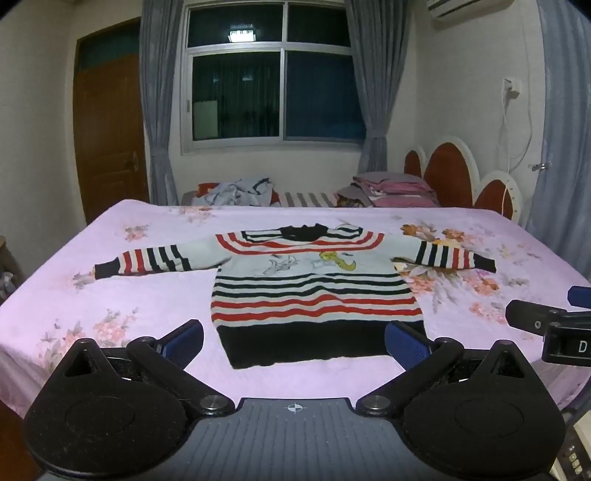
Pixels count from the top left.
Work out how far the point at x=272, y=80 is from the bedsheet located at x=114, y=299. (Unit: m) 2.243 m
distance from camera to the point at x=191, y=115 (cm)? 209.5 cm
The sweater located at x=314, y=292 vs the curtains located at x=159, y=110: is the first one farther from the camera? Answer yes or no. no
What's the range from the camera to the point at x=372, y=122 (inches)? 85.6 in
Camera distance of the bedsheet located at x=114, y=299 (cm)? 51.3 cm
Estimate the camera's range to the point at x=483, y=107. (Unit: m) 1.265 m
